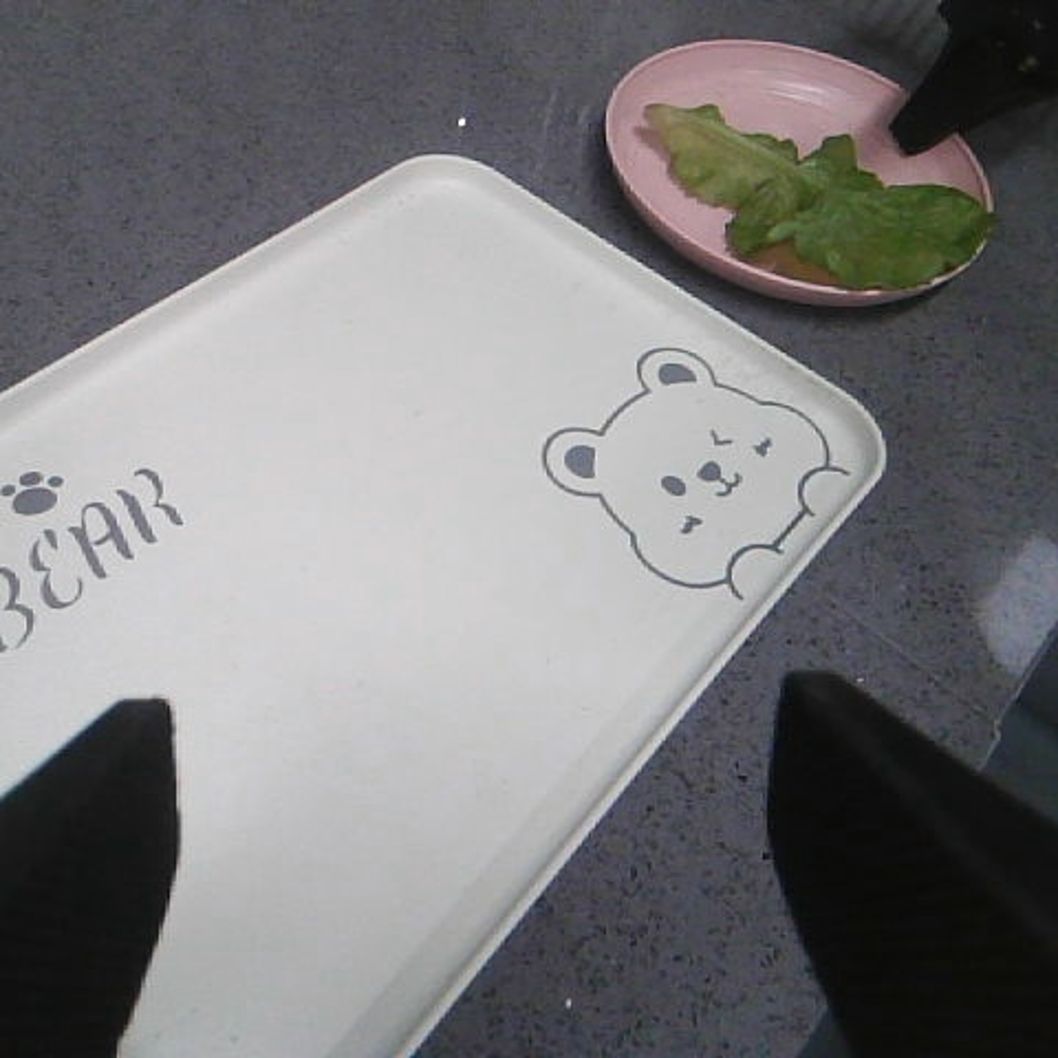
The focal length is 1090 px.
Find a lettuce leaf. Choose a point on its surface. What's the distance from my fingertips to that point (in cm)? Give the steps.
Where the fingertips would meet: pixel (472, 756), depth: about 12.0 cm
Lettuce leaf: pixel (873, 232), depth: about 53.3 cm
Ahead = object depth - fingertip depth = 53.3 - 12.0 = 41.3 cm
Right of the fingertips: about 19.6 cm
Down from the fingertips: about -15.2 cm
Distance = sqrt(ahead^2 + right^2 + down^2) = sqrt(41.3^2 + 19.6^2 + (-15.2)^2) = 48.2 cm
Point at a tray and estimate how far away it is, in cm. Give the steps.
Location: (358, 501)
Edge pixels: (47, 371), (597, 817)
Apparent span = sqrt((597 - 47)^2 + (817 - 371)^2) = 708 px
Actual span: about 26.5 cm
Depth = focal length * actual span / apparent span = 1090 * 26.5 / 708 = 40.8 cm
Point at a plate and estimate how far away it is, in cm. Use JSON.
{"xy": [785, 89], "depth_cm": 62.5}
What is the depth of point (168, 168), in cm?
53.2
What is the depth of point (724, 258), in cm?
51.3
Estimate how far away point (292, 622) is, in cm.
38.4
